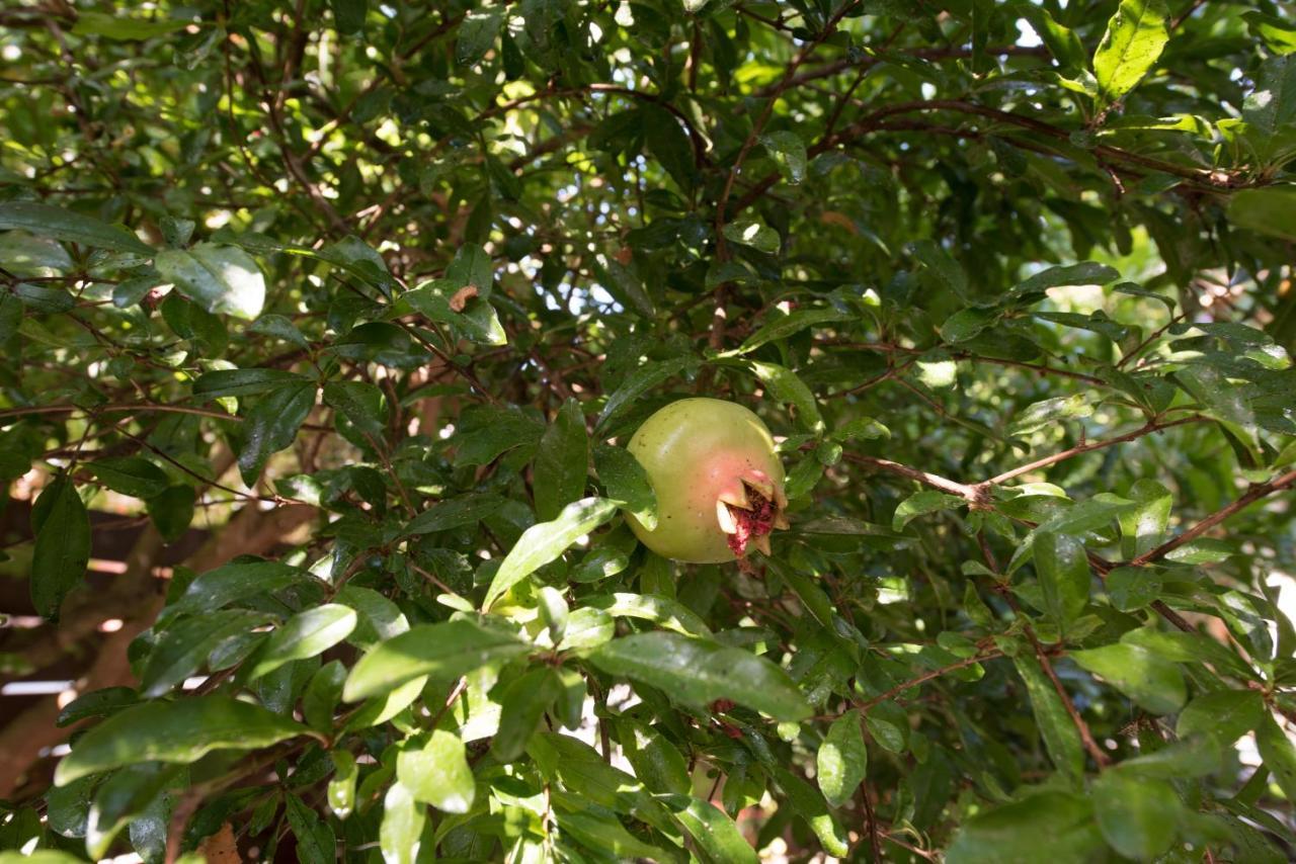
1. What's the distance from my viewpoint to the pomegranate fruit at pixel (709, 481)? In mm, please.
467
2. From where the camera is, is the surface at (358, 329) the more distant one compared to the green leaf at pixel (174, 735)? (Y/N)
Y.
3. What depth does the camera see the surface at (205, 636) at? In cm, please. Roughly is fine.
37
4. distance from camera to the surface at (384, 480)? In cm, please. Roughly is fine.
56
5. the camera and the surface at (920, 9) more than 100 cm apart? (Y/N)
N.
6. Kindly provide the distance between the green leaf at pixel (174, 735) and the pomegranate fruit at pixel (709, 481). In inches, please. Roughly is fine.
9
